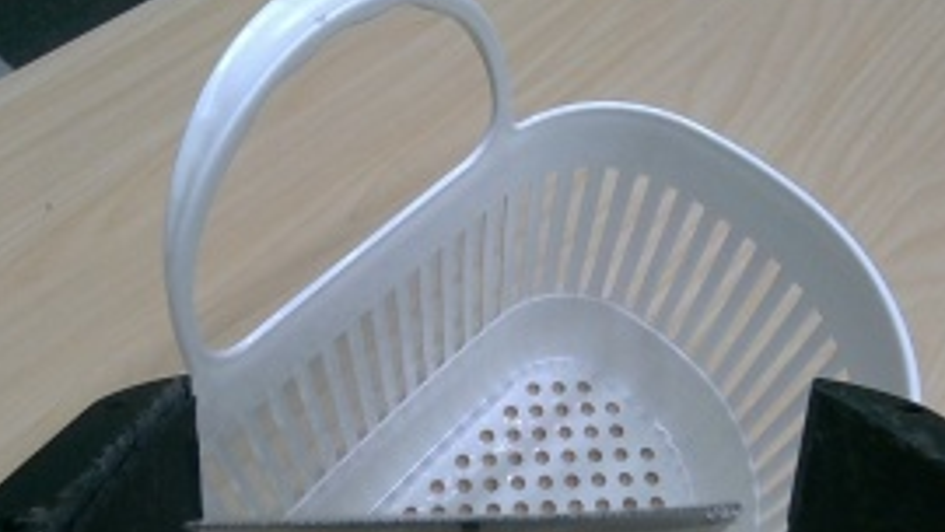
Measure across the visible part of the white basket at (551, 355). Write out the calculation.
True span ≈ 13.7 cm
Opposite edges: (195, 371), (916, 383)
Span in the image = √((916 - 195)² + (383 - 371)²) = 721 px
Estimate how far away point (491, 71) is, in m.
0.16
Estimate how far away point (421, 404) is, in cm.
22.7
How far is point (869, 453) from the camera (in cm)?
8.5
